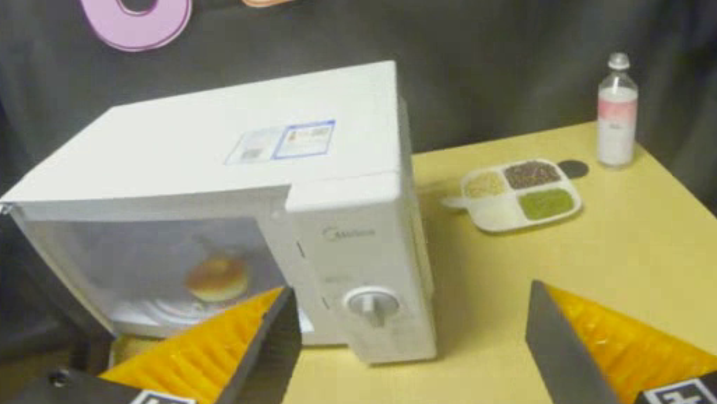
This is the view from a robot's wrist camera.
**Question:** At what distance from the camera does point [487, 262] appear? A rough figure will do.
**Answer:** around 0.53 metres

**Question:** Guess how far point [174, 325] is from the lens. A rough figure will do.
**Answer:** around 0.49 metres

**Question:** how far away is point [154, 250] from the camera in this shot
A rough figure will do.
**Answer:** around 0.59 metres

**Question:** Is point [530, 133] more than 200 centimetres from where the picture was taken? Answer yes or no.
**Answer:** no

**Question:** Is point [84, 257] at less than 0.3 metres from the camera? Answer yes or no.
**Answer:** no

